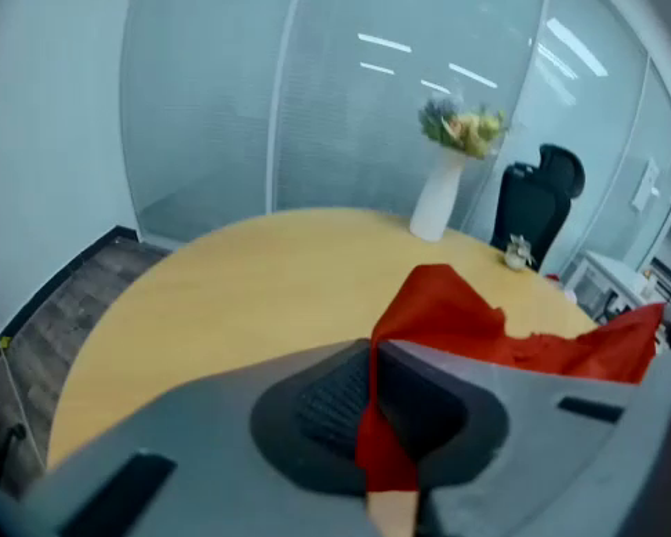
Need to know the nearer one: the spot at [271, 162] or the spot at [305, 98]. The spot at [305, 98] is closest.
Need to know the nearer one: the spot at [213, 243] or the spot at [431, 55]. The spot at [213, 243] is closest.
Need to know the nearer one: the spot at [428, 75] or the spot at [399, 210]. The spot at [428, 75] is closest.
